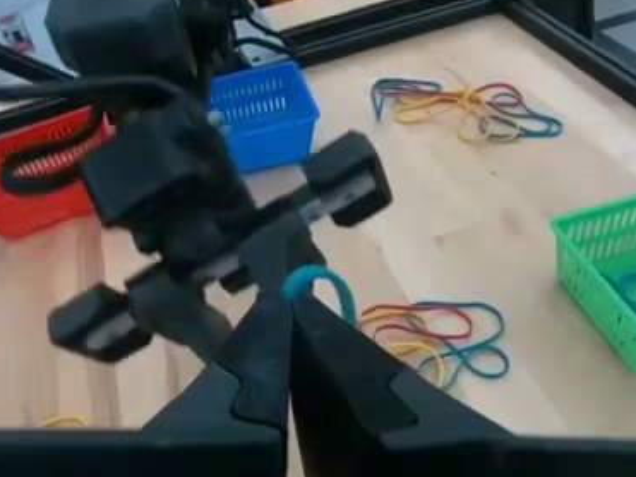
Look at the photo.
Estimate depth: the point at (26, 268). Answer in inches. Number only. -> 19.5
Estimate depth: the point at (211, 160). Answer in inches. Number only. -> 9.4
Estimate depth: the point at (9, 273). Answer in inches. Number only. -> 19.4
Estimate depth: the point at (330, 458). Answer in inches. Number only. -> 3.1
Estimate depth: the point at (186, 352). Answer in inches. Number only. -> 16.8
